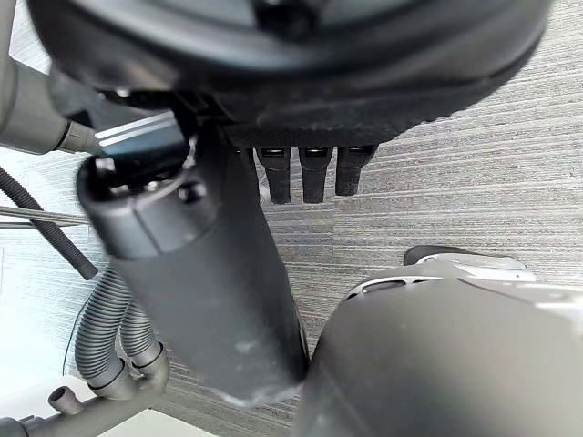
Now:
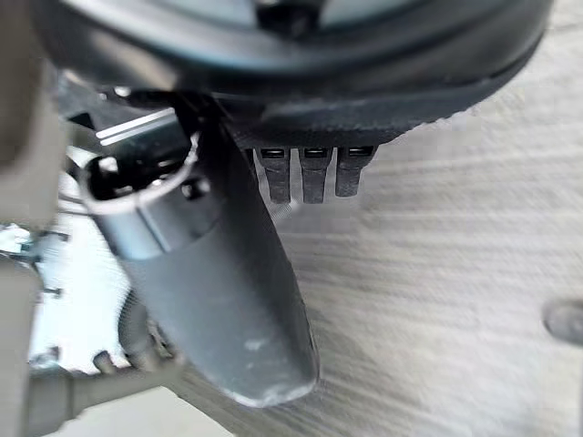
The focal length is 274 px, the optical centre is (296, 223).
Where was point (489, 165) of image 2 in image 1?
[452, 138]
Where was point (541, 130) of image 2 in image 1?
[498, 102]
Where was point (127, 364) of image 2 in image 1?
[94, 396]
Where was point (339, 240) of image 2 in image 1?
[310, 225]
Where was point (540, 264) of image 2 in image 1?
[504, 230]
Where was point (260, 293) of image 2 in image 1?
on the gripper
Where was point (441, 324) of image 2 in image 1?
hidden
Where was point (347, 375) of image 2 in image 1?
hidden
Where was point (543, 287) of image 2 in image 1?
[507, 251]
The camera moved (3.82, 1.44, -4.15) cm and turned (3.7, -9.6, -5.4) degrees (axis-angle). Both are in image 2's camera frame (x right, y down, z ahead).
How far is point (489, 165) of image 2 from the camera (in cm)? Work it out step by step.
In image 1: (452, 138)
Lens distortion: small
With the camera's turn undone = (452, 138) rotated by (-3.7, 9.6, 5.4) degrees = (524, 167)
Disparity in x = 524 - 489 = 35 px
Pixels from centre = 524 - 296 = 228 px
Depth = (focal length * move right - pixels from centre * move ahead) / disparity = (274 * 3.82 - 228 * (-4.15)) / 35 = (1046.68 - (-946.2)) / 35 = 1992.88 / 35 = 56.9 cm
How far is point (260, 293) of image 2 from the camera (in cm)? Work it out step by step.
In image 1: it moves with the camera, so can't triangulate
Depth: about 7.2 cm
